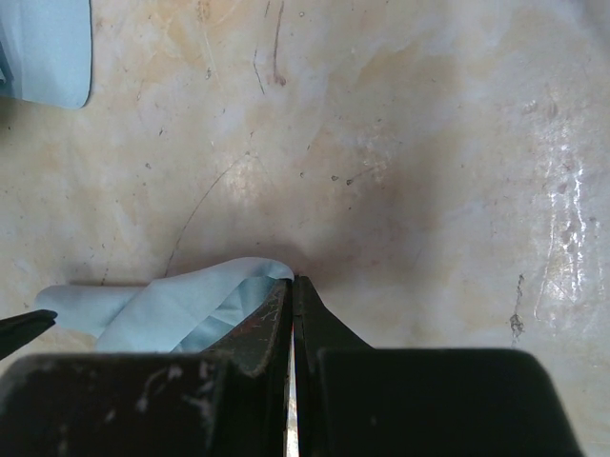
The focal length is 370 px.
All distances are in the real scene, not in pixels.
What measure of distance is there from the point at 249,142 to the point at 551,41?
0.333 ft

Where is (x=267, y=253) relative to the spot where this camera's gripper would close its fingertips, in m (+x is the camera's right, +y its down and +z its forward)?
(-0.012, -0.011, 0.006)

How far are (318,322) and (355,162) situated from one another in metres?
0.062

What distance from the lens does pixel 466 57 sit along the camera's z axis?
0.367 feet

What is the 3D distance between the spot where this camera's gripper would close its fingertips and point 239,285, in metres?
0.025

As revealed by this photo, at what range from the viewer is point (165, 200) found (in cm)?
16.7

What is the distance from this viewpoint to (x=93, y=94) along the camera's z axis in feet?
0.545

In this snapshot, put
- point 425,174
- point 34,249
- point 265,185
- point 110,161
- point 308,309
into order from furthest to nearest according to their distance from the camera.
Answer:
point 34,249
point 110,161
point 265,185
point 425,174
point 308,309

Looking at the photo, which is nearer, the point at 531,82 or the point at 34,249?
the point at 531,82

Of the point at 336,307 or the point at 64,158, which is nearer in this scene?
the point at 336,307

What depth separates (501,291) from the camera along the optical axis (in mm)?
125

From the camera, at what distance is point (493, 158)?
0.116 metres

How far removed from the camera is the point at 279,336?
88 mm

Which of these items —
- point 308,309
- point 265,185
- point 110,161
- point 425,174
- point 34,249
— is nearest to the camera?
point 308,309

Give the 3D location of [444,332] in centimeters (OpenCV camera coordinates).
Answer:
(5.1, 3.7, 13.6)

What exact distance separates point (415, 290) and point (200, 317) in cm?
9.1

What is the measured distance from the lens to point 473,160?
118 mm

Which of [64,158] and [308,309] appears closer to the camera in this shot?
[308,309]

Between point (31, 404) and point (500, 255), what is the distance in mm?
127

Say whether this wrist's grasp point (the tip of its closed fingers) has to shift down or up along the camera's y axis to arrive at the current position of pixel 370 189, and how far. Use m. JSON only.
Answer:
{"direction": "up", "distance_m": 0.035}

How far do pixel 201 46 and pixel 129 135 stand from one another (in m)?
0.053

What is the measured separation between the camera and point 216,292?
0.154 metres

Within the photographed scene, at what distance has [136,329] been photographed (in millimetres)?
178

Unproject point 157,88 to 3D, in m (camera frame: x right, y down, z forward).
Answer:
(-0.061, -0.059, 0.153)

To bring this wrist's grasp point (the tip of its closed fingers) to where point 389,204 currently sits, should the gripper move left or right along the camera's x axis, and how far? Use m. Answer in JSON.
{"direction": "right", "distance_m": 0.033}

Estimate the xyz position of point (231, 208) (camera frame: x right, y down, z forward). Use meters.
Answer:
(-0.031, -0.010, 0.155)

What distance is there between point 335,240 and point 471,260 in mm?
48
